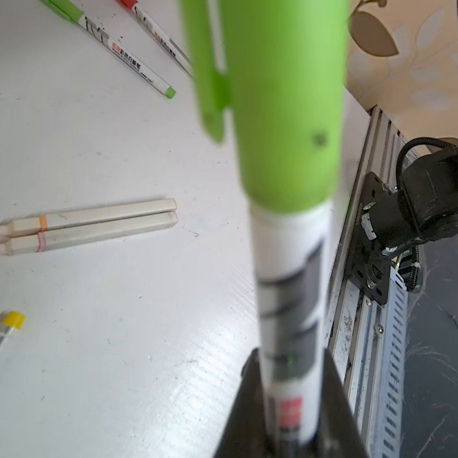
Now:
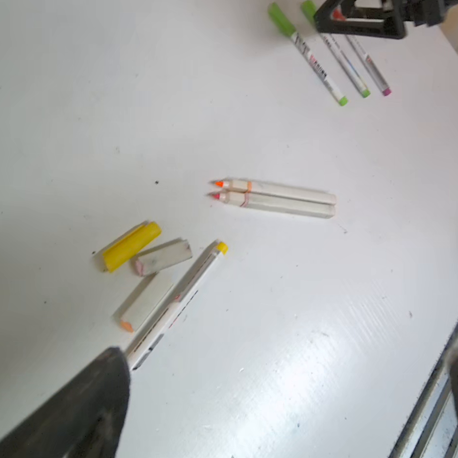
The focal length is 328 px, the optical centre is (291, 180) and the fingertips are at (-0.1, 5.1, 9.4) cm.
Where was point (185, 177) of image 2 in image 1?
out of view
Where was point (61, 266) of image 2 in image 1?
out of view
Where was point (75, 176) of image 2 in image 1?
out of view
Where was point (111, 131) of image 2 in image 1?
out of view
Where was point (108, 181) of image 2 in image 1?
out of view
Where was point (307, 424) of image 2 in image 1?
out of view
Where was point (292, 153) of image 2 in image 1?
[107, 164]
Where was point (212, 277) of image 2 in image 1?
[4, 365]
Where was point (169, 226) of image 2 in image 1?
out of view
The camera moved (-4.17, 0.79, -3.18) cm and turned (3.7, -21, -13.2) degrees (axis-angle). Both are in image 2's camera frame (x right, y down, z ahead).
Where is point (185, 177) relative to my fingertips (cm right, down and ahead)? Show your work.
Match in image 1: out of view, so can't triangulate
Depth ≈ 27.6 cm
Right of the camera = (x - centre x) × depth / focal length = (185 - 291) × 27.6 / 328 = -8.9 cm
Down from the camera = (y - centre y) × depth / focal length = (177 - 180) × 27.6 / 328 = -0.3 cm
Offset = (right, down, depth) - fingertips = (-8.9, -0.3, 27.6) - (-0.1, 5.1, 9.4) = (-8.8, -5.4, 18.2) cm
If I closed now, would that point be between the fingertips? no
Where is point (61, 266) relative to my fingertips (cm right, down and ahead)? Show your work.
Match in image 1: out of view, so can't triangulate
Depth ≈ 21.6 cm
Right of the camera ≈ -15.2 cm
Down from the camera ≈ 5.3 cm
Offset = (right, down, depth) - fingertips = (-15.2, 5.3, 21.6) - (-0.1, 5.1, 9.4) = (-15.1, 0.2, 12.2) cm
If I closed now, would that point be between the fingertips? no
